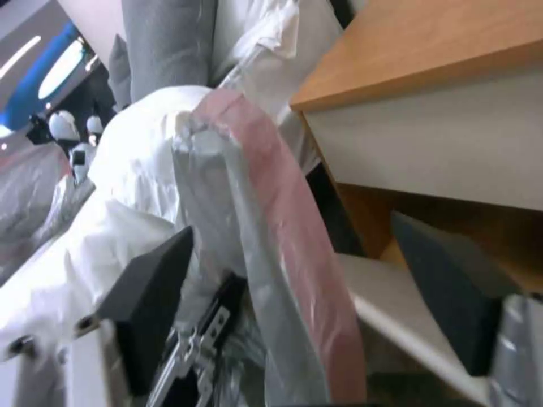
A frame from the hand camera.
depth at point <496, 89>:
269 mm
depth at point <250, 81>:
578 mm
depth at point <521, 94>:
258 mm
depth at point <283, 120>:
597 mm
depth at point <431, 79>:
286 mm
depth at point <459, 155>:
342 mm
